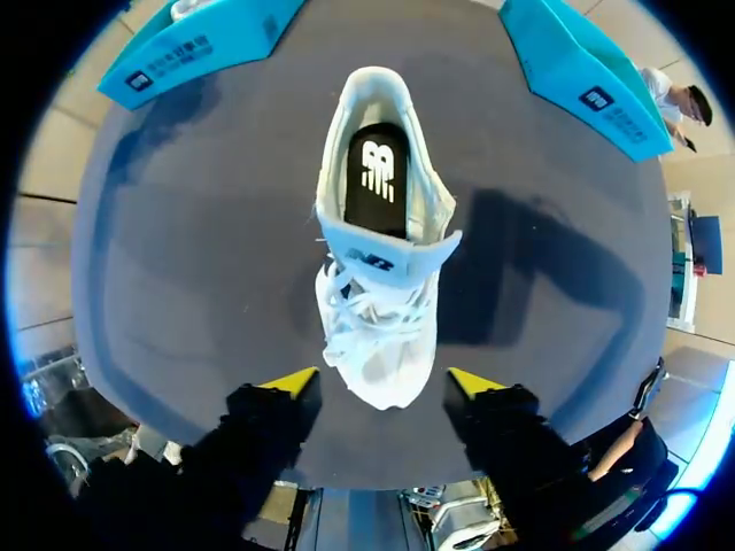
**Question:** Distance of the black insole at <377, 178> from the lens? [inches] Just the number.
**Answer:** 7.8

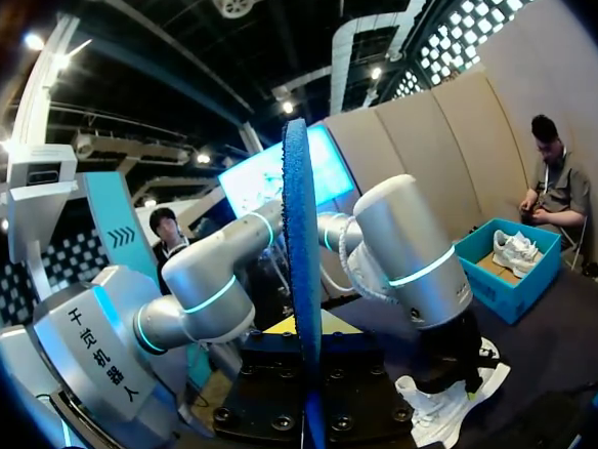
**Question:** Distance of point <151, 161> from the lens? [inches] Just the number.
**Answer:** 175.2

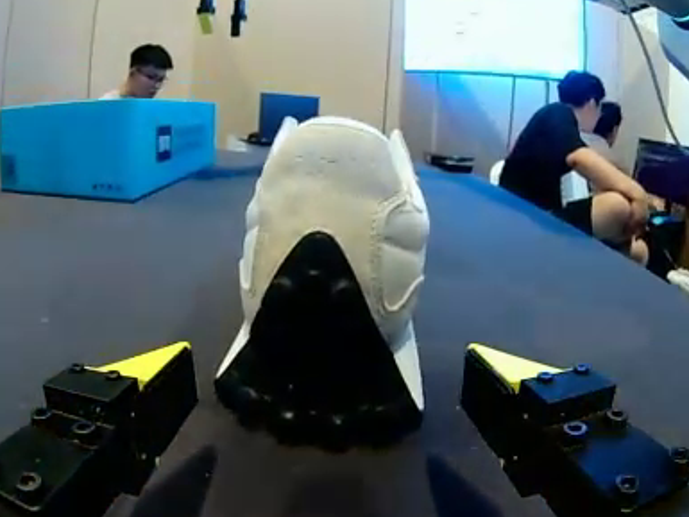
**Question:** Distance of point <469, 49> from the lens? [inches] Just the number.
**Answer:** 67.5

